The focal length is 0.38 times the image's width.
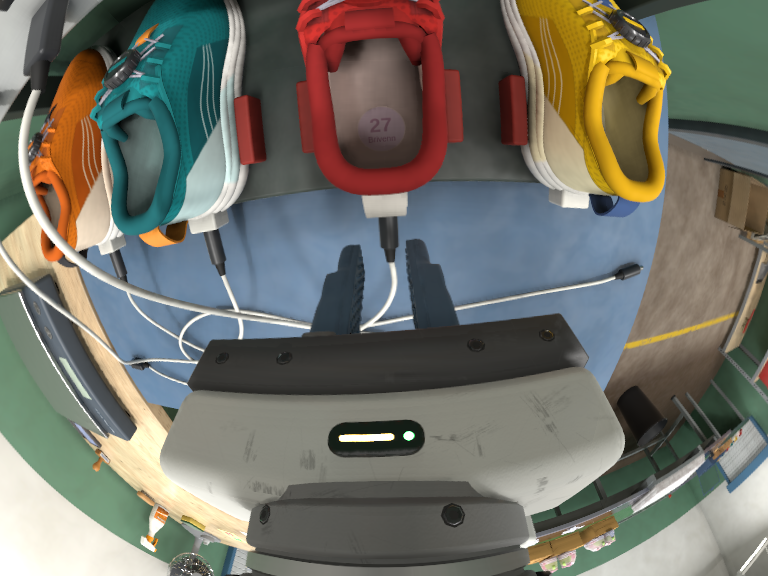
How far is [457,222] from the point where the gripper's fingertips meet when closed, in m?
0.087

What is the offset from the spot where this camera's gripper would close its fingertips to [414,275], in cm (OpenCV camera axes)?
(1.3, 1.2, -3.8)

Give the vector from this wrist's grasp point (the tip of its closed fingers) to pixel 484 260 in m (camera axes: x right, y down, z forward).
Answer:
(0.084, -0.006, 0.070)

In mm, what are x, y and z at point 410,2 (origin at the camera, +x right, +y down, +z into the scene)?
(10, -107, 71)

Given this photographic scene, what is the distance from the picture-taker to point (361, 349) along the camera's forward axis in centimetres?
7.4

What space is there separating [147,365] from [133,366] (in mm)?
28

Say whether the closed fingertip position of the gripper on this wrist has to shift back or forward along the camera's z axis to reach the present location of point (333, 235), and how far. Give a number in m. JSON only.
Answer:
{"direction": "forward", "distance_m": 0.062}

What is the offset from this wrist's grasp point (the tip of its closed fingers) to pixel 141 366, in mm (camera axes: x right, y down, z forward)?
(-328, 123, 123)

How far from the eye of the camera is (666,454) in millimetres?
2141

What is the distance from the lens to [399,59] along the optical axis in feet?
0.423

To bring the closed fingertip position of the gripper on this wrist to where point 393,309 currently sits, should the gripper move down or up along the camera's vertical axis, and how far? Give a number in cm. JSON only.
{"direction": "down", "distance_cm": 3.6}

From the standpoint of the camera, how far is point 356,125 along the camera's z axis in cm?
14.5

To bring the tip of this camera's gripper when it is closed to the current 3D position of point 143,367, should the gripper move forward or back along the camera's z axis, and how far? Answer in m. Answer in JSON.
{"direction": "forward", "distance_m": 0.127}

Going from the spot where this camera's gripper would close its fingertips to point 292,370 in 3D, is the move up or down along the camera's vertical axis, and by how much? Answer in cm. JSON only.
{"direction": "down", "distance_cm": 3.8}

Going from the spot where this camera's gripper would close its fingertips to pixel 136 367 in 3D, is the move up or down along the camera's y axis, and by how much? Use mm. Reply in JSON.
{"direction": "down", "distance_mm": 126}

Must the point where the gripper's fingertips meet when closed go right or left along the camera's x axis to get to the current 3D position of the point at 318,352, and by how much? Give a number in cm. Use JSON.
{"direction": "left", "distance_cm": 1.8}

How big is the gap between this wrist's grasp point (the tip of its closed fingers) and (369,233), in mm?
68

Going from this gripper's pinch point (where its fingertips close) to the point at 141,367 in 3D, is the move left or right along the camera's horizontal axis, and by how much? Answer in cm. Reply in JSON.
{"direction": "left", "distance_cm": 32.8}
